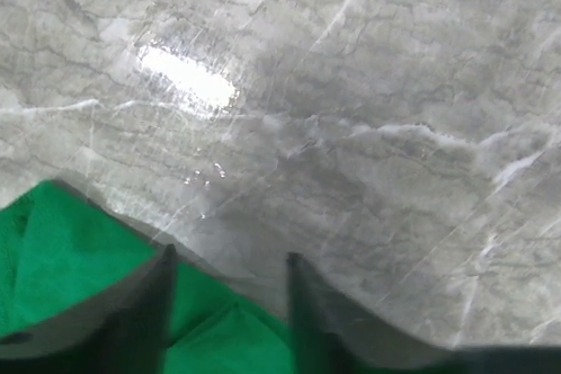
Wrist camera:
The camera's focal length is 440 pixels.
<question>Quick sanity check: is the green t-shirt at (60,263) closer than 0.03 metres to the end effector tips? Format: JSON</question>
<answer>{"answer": false}</answer>
